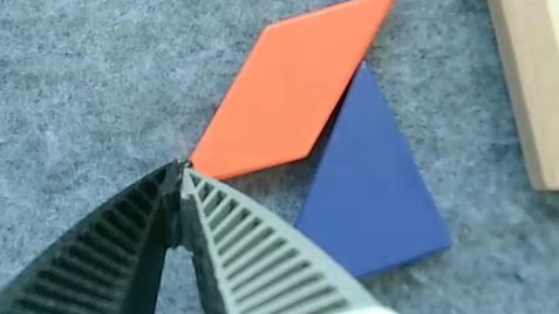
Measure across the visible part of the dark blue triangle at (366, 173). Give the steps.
Actual size ~ 2.8 cm
Edges: (303, 204), (410, 153)
Apparent size = sqrt((410 - 303)**2 + (204 - 153)**2) = 119 px
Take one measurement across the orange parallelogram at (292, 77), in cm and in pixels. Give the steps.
Actual size ~ 2.6 cm
Edges: (248, 52), (337, 102)
Apparent size = sqrt((337 - 248)**2 + (102 - 52)**2) = 102 px
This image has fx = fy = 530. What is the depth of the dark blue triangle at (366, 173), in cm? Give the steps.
Distance from the camera = focal length * actual size / apparent size = 530 * 2.8 / 119 = 12.5 cm
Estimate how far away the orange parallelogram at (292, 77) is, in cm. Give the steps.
Distance from the camera = focal length * actual size / apparent size = 530 * 2.6 / 102 = 13.5 cm
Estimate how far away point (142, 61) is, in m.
0.15
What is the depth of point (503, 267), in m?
0.12
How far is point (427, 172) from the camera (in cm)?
13.2
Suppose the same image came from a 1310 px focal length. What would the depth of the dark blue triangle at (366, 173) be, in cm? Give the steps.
Distance from the camera = focal length * actual size / apparent size = 1310 * 2.8 / 119 = 30.8 cm
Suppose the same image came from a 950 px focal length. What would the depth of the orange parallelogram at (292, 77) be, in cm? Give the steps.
Distance from the camera = focal length * actual size / apparent size = 950 * 2.6 / 102 = 24.2 cm
